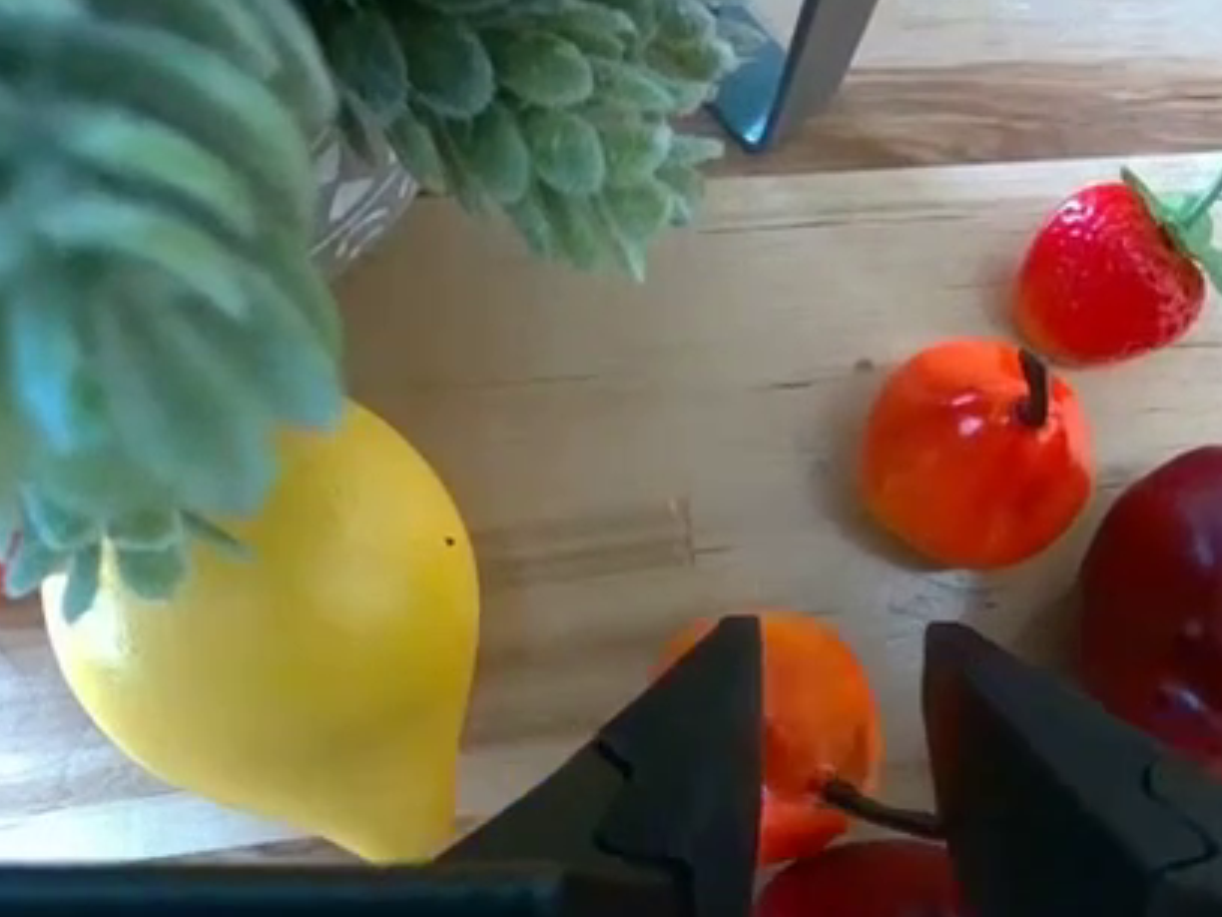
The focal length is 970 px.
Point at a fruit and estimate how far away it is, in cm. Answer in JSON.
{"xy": [274, 684], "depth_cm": 10.3}
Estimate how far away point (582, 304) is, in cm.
14.7
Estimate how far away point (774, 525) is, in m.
0.147
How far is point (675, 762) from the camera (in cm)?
6.8
